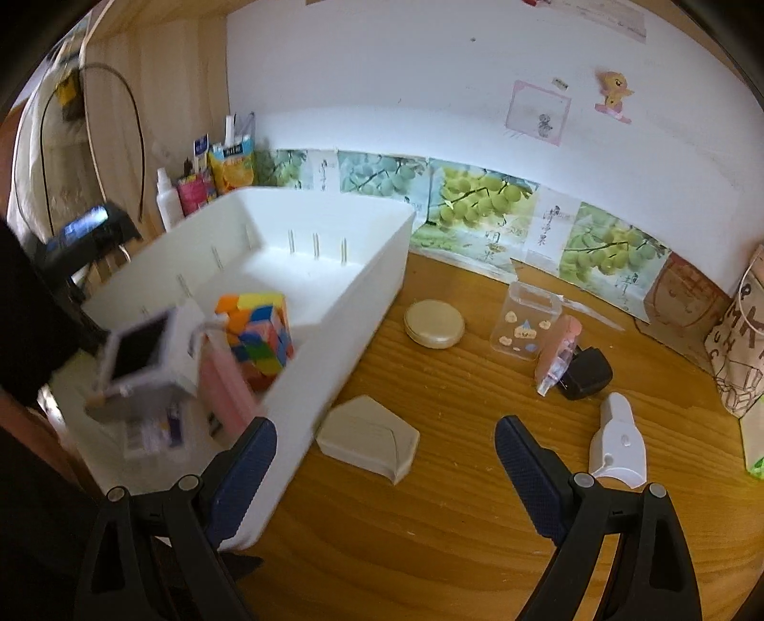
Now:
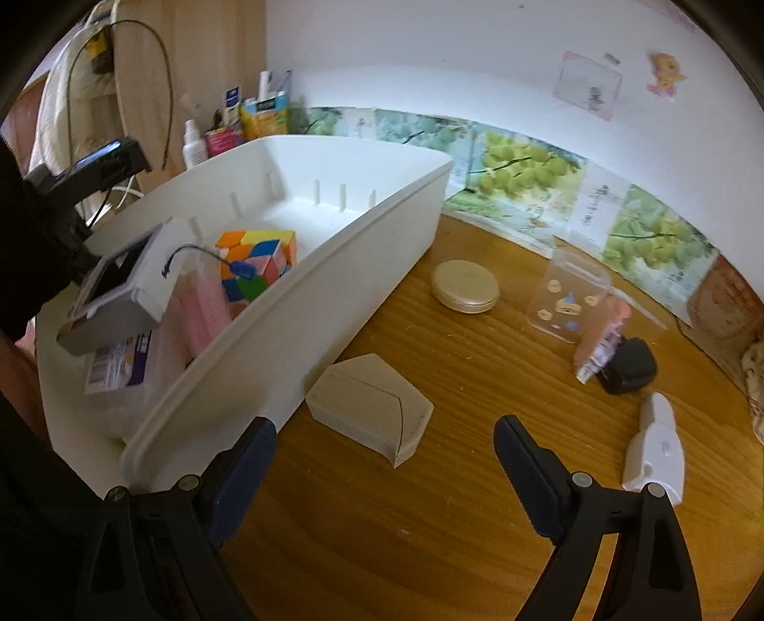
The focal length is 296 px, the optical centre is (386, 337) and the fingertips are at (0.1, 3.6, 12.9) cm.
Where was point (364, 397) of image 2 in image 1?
[363, 432]
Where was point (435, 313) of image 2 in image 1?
[410, 351]
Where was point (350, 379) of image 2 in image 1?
[349, 419]
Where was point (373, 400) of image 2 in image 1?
[371, 434]
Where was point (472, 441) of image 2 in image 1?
[454, 455]
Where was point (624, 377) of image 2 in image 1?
[580, 385]
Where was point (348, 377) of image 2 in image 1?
[347, 417]
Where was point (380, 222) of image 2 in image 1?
[364, 284]
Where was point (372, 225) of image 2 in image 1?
[358, 288]
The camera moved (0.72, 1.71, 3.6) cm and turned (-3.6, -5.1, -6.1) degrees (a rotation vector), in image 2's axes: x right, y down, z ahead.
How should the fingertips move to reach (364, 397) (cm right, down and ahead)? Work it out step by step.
Match in image 1: (363, 432)
Lens distortion: too large to triangulate
Depth by eye ≈ 14.3 cm
Right of the camera = (x - centre x) · depth / focal length = (364 - 386) · 14.3 / 296 = -1.1 cm
Down from the camera = (y - centre y) · depth / focal length = (397 - 337) · 14.3 / 296 = 2.9 cm
Offset = (right, down, depth) - fingertips = (-1.1, 2.9, 14.3) - (0.1, 3.6, 12.9) = (-1.2, -0.7, 1.4) cm
Between the fingers? no
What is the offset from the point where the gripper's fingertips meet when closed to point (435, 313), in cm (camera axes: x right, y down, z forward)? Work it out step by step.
Match in image 1: (410, 351)
Lens distortion: small
Without the rotation = (410, 351) rotated by (3.6, 5.1, 6.1) degrees = (436, 336)
Parallax in y = 336 - 313 = 23 px
Pixels from centre = 336 - 337 = -1 px
Depth = (focal length · move down - pixels from centre · move ahead) / parallax = (296 · 1.71 - (-1) · 3.6) / 23 = (506.16 - (-3.6)) / 23 = 509.76 / 23 = 22.2 cm
Right of the camera = (x - centre x) · depth / focal length = (435 - 386) · 22.2 / 296 = 3.7 cm
Down from the camera = (y - centre y) · depth / focal length = (313 - 337) · 22.2 / 296 = -1.8 cm
Offset = (right, down, depth) - fingertips = (3.7, -1.8, 22.2) - (0.1, 3.6, 12.9) = (3.6, -5.4, 9.3) cm
Between the fingers? no
